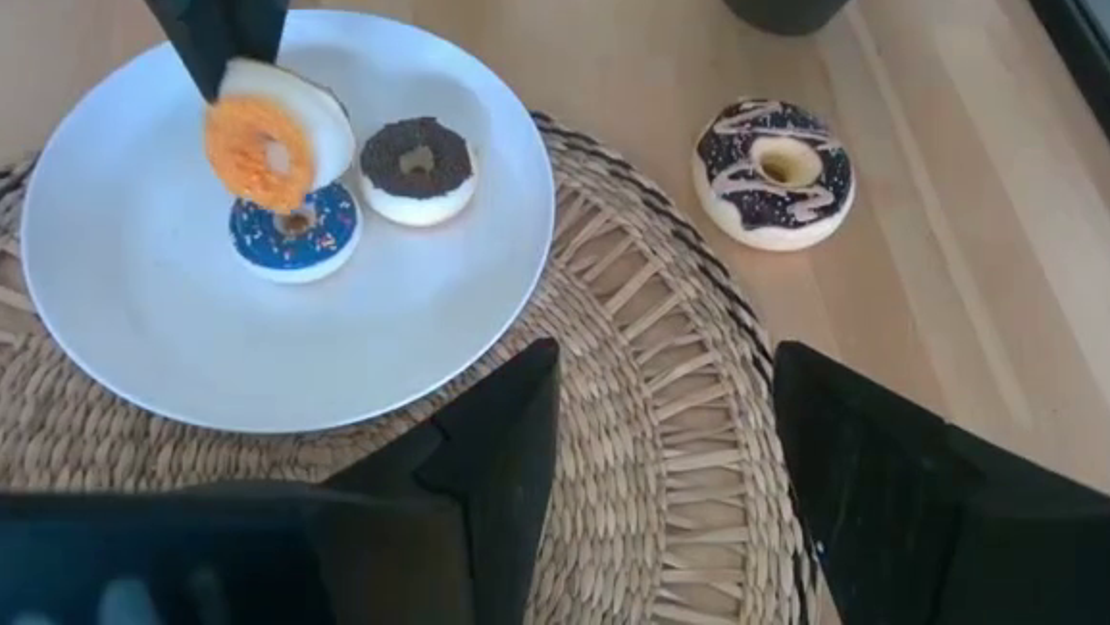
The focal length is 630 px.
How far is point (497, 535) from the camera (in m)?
0.070
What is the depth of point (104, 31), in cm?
29.9
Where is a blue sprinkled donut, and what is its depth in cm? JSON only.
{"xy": [295, 241], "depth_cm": 24.2}
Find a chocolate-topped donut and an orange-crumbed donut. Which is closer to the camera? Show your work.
Chocolate-topped donut: pixel (774, 170), depth ≈ 31.1 cm
Orange-crumbed donut: pixel (252, 124), depth ≈ 19.4 cm
Comparison: 19.4 < 31.1
Closer to the camera: orange-crumbed donut
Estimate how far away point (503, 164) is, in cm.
28.9
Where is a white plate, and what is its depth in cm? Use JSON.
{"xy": [243, 354], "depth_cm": 24.0}
